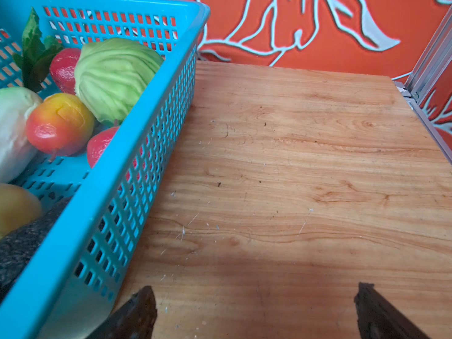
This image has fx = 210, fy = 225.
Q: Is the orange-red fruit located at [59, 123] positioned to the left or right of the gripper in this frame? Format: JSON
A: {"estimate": "left"}
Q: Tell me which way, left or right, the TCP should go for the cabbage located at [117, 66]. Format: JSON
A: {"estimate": "left"}
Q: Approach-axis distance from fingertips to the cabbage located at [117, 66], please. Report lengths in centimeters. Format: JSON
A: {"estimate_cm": 16.4}
